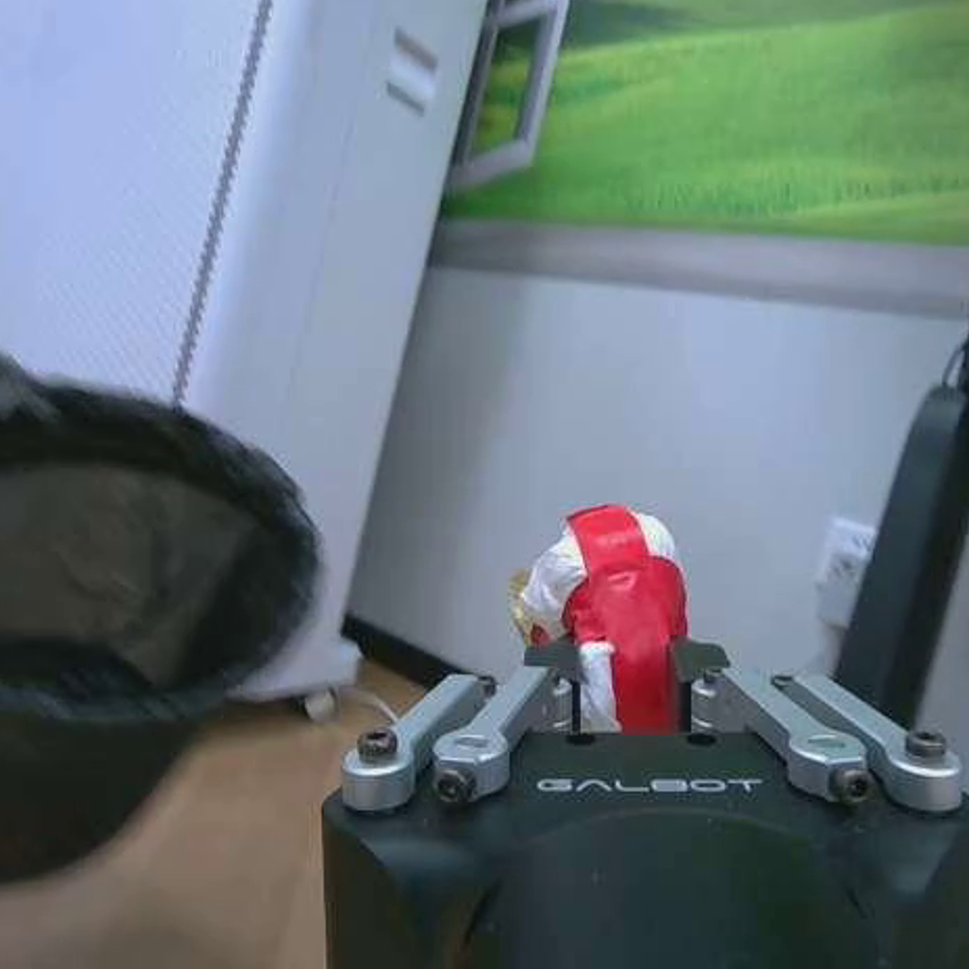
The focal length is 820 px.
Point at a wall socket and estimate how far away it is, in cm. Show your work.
Position in the image: (848, 546)
Opposite edges: (826, 622), (855, 524)
Span in the image = √((855 - 826)² + (622 - 524)²) = 102 px
Actual span ≈ 12.0 cm
Distance from the camera = focal length · actual span / span in the image = 820 · 12.0 / 102 = 96.5 cm
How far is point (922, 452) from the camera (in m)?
0.701
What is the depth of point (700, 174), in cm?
112.6
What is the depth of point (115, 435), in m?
0.530
